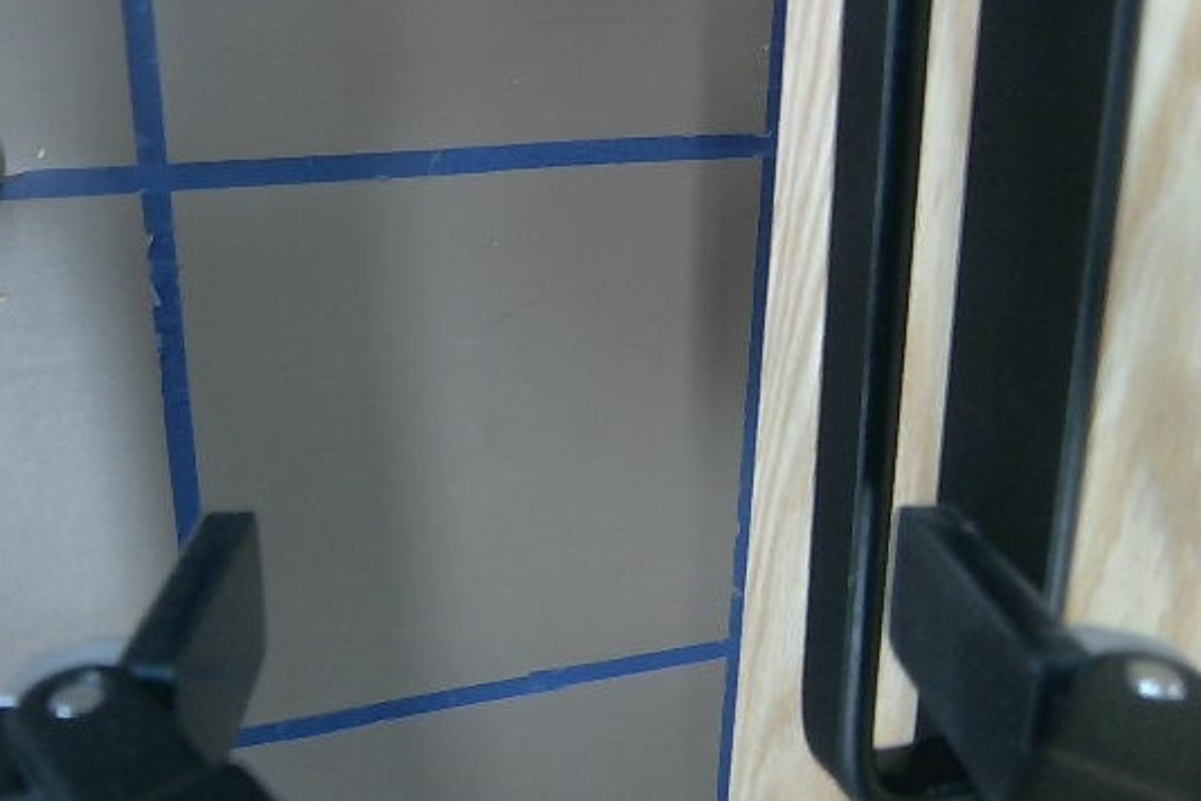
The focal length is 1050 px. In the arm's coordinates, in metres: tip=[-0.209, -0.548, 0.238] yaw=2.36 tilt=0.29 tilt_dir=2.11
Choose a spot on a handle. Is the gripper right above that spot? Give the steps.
Handle: pixel (867, 304)
Where the gripper would land: (361, 212)
Offset right in the image ≈ 0.044 m
Offset up in the image ≈ 0.032 m (measured parallel to the ground, though from here the point appears below the landing spot)
Image right, in the arm's axes = (cos(yaw), sin(yaw)) = (cos(2.36), sin(2.36)) = (-0.710, 0.704)
Image up, in the arm's axes = (-sin(yaw), cos(yaw)) = (-0.704, -0.710)
Move = offset right · image right + offset up · image up = 0.044 · (-0.710, 0.704) + 0.032 · (-0.704, -0.710) = (-0.054, 0.008) m
Goal = tip + move = (-0.209, -0.548) + (-0.054, 0.008) = (-0.263, -0.540) m
Length of the move = √((-0.054)² + 0.008²) = 0.055 m
Lined up (within 0.02 m)? 0.055 ≥ 0.02, so no
